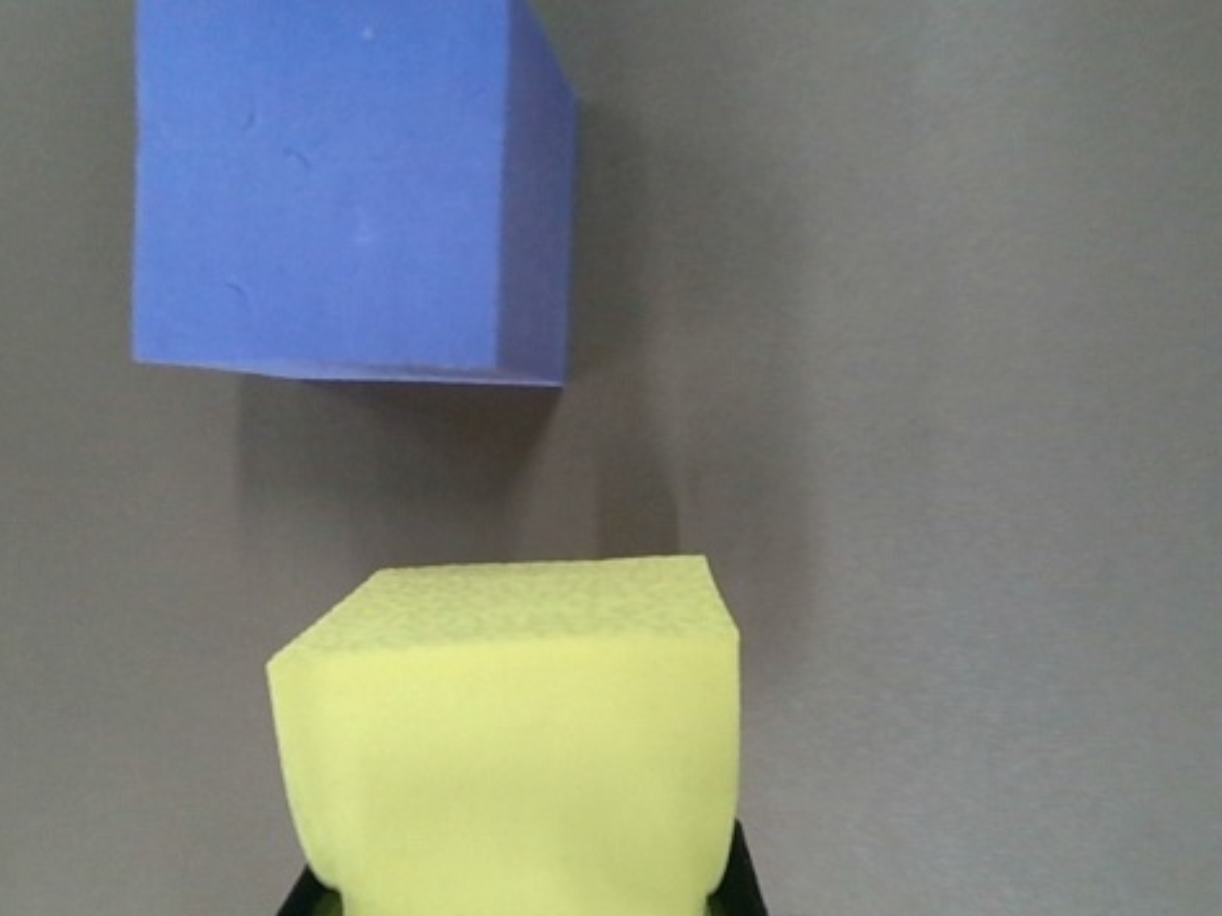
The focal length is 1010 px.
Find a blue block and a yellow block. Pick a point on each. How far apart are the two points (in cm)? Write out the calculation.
Blue block: pixel (361, 136), depth ~ 14.6 cm
Yellow block: pixel (509, 733), depth ~ 12.3 cm
Difference in the image plane ~ 8.5 cm
Depth difference = 14.6 - 12.3 = 2.3 cm
Straight-line distance = sqrt(difference in the image plane**2 + depth difference**2) = sqrt(8.5**2 + 2.3**2) = 8.8 cm
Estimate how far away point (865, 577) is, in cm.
20.6
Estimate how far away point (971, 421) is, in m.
0.201
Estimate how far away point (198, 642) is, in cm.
22.7
